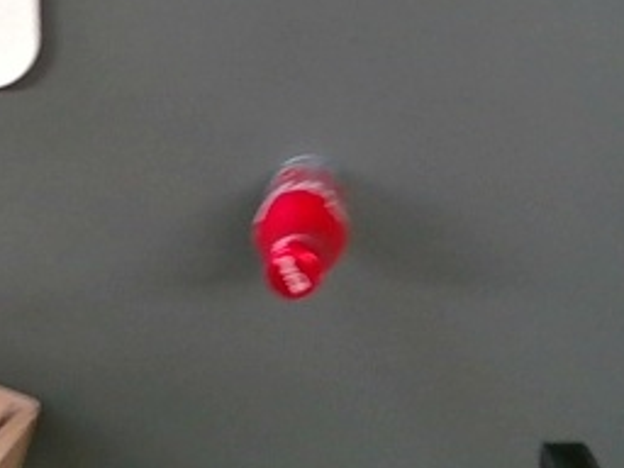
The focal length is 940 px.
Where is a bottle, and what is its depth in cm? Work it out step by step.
Pixel: (303, 220)
Endpoints: (254, 227), (347, 227)
Apparent span = 347 - 254 = 93 px
True span ≈ 5.3 cm
Distance from the camera = focal length * true span / apparent span = 940 * 5.3 / 93 = 53.6 cm
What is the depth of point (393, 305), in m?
0.645
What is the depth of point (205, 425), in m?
0.660
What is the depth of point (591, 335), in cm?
64.8
